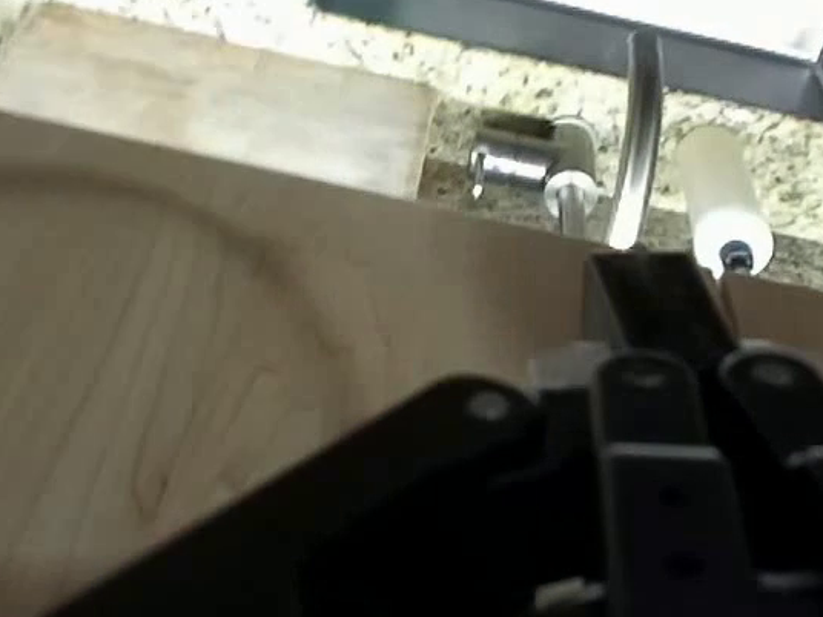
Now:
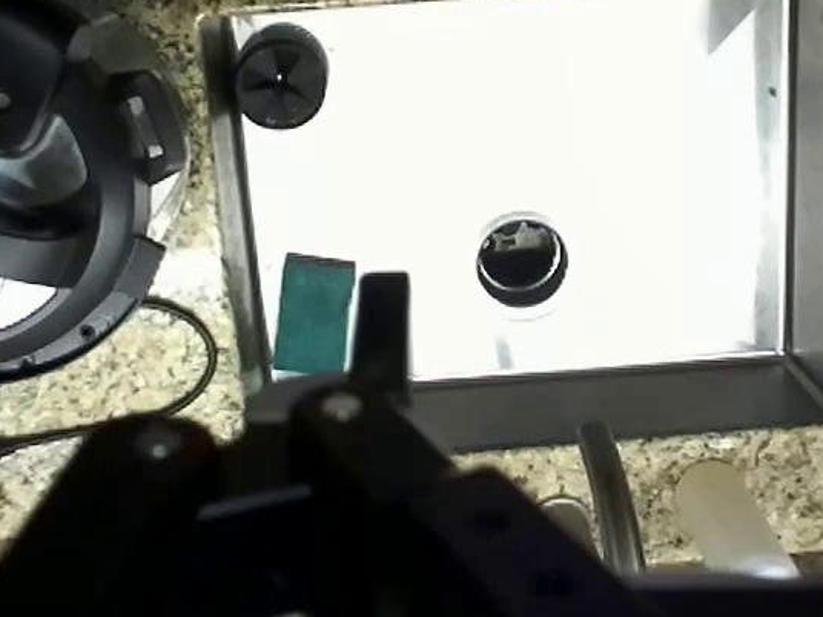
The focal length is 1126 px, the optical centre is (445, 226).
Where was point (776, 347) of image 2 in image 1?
[813, 52]
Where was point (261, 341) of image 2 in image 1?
out of view
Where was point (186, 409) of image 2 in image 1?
out of view
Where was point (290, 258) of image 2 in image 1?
out of view
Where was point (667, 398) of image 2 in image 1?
[698, 65]
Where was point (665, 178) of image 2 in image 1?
out of view
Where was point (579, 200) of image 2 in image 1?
out of view
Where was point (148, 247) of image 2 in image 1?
out of view
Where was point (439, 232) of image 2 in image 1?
out of view
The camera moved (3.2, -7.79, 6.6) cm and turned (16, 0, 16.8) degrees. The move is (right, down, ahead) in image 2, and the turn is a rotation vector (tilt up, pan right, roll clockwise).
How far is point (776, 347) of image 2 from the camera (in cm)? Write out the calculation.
Match in image 1: (813, 52)
Lens distortion: small
Corrected for the turn = (813, 52) rotated by (-16, 0, -16.8) degrees = (788, 266)
Shift in y = 266 - 347 = -81 px
Pixels from centre = 266 - 226 = 40 px
Depth = (focal length × move down - pixels from centre × move ahead) / shift = (1126 × (-7.79) - 40 × 6.6) / (-81) = (-8771.54 - 264) / (-81) = -9035.54 / (-81) = 111.5 cm
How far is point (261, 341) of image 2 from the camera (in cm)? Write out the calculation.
Match in image 1: out of view, so can't triangulate
Depth by eye ≈ 104.7 cm
